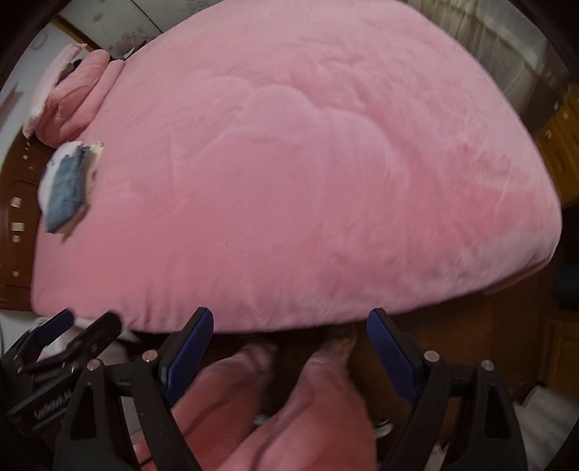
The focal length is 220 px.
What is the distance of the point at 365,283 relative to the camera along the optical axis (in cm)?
27.4

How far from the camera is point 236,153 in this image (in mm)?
340

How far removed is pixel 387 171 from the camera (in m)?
0.267

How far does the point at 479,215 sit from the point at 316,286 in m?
0.256

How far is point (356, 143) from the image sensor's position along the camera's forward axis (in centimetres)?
28.7

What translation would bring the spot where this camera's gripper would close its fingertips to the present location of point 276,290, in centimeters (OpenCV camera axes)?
(-2.0, 1.9, 17.3)

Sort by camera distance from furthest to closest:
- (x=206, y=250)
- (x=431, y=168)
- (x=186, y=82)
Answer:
(x=186, y=82) → (x=206, y=250) → (x=431, y=168)

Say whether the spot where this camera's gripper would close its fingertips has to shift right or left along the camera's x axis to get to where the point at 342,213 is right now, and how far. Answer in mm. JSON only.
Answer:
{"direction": "right", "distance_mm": 67}

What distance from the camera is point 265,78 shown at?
360 millimetres

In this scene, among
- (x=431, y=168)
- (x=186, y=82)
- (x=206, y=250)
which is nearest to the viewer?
(x=431, y=168)

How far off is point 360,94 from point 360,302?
0.332 m

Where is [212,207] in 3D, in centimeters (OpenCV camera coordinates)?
(-12.3, -6.7, 33.6)

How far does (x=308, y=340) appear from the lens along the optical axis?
78.6cm

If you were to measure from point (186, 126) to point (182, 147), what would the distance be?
0.062 m

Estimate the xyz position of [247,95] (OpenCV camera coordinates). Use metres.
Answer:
(-0.085, -0.310, 0.363)

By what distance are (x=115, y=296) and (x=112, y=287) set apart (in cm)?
2.4

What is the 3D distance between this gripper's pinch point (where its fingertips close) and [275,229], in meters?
0.187

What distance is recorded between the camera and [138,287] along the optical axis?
374mm

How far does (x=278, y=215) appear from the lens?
30.5cm

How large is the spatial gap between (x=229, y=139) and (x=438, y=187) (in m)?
0.343

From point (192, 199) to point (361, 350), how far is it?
717mm

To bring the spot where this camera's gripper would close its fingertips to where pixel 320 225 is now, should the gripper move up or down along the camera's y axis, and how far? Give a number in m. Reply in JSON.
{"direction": "up", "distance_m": 0.068}

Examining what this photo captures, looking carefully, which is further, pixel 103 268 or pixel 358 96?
pixel 103 268

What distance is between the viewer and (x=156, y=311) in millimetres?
363

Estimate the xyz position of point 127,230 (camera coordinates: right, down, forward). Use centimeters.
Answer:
(-36.4, -4.2, 40.1)

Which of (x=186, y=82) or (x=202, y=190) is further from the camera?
(x=186, y=82)
